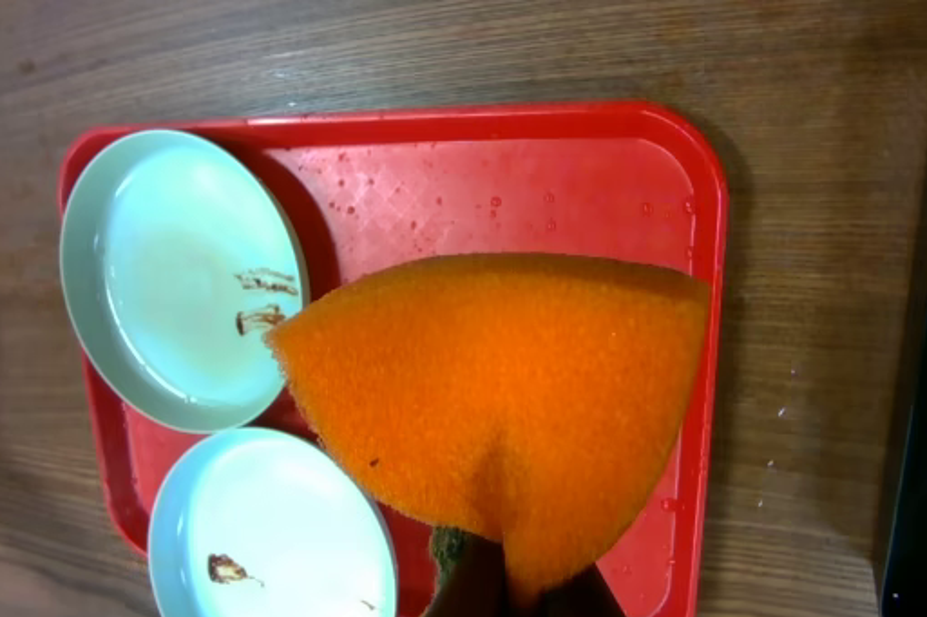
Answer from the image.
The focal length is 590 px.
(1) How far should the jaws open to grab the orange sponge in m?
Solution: 0.048
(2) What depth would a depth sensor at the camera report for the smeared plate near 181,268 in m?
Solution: 0.370
